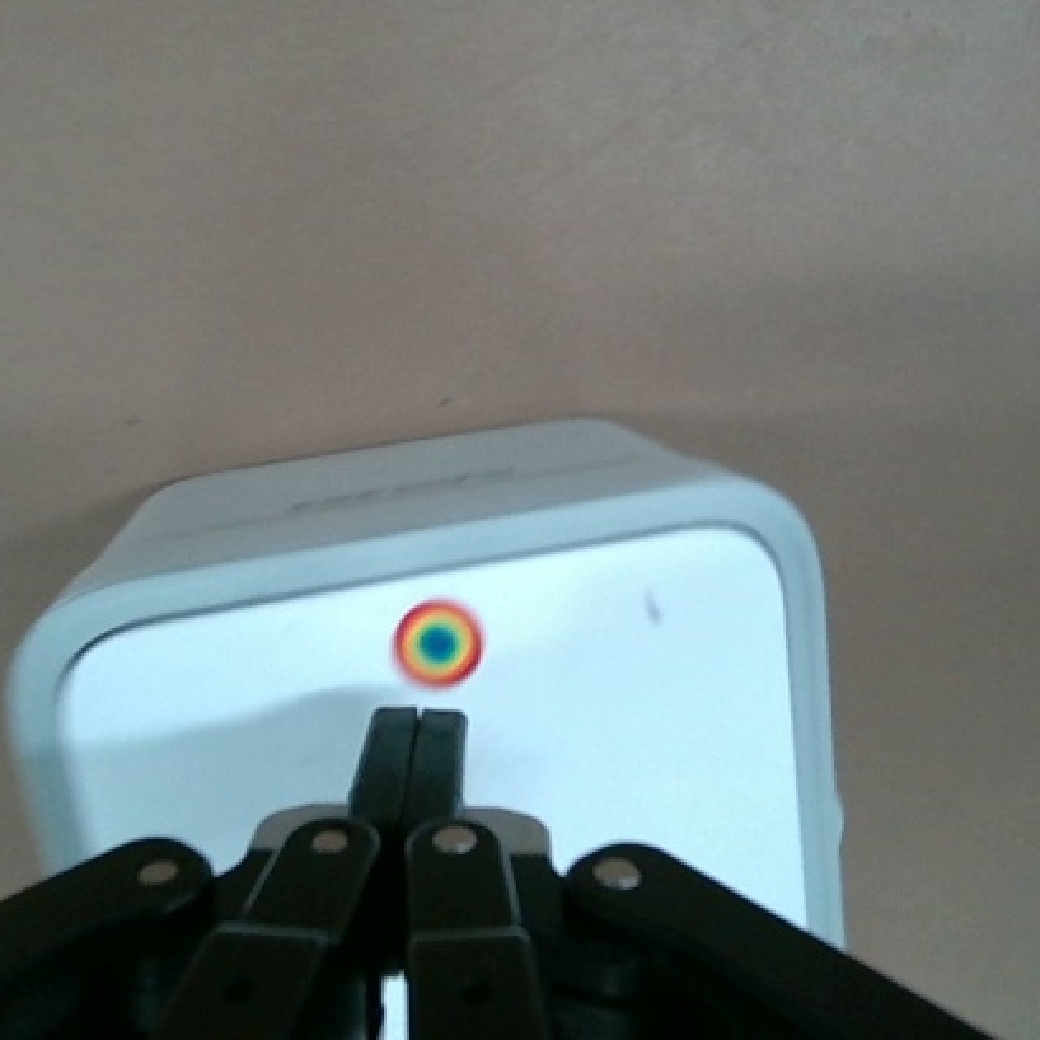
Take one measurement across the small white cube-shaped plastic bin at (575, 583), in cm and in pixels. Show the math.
Actual span ≈ 14.1 cm
Edges: (42, 618), (827, 692)
Span in pixels = √((827 - 42)² + (692 - 618)²) = 788 px
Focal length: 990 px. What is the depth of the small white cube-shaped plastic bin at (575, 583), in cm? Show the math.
Depth = focal length × actual span / span in pixels = 990 × 14.1 / 788 = 17.7 cm
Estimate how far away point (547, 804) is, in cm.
17.8
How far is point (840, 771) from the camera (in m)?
0.330
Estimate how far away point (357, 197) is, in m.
0.273
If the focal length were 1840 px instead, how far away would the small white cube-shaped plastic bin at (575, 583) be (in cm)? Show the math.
Depth = focal length × actual span / span in pixels = 1840 × 14.1 / 788 = 32.9 cm
